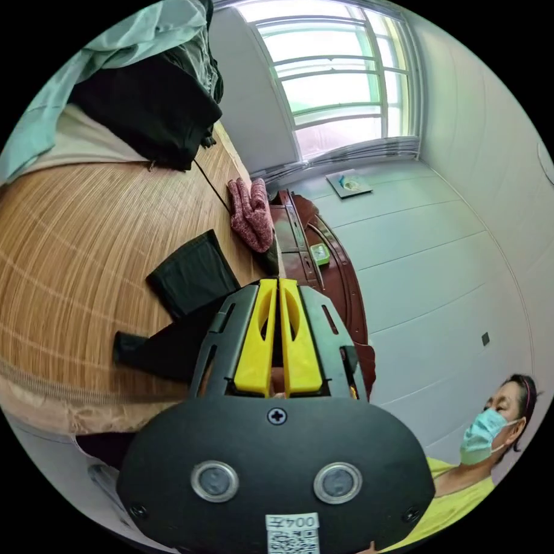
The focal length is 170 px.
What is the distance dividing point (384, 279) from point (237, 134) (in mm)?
2288

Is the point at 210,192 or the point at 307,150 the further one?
the point at 307,150

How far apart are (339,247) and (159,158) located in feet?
5.021

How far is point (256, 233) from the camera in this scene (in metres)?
0.805

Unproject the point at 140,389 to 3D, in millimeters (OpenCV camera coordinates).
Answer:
(-192, 154, 157)

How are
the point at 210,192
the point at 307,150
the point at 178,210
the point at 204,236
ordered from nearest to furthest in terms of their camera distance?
the point at 178,210, the point at 204,236, the point at 210,192, the point at 307,150

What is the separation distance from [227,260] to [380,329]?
4.018ft

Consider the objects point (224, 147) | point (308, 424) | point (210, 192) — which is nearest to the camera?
point (308, 424)

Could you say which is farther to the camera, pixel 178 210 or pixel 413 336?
pixel 413 336

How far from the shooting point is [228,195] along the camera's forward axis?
0.773 metres

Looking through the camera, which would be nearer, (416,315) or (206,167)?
(206,167)

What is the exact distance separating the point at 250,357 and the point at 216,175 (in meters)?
0.843

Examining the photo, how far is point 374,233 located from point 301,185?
4.306 feet

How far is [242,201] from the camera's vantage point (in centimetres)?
72.1

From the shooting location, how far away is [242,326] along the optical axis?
0.081 m

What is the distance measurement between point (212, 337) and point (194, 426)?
0.042 meters

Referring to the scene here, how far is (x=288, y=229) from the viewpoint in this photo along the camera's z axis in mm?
1602

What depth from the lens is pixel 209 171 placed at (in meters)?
0.617

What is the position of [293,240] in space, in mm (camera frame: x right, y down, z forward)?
(150, -332, 1519)

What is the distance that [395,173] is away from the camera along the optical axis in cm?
191.0

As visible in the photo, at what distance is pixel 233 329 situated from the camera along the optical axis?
80 mm

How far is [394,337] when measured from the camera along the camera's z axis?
108.6cm

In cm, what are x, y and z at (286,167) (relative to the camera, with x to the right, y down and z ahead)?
(13.2, -154.2, 212.5)
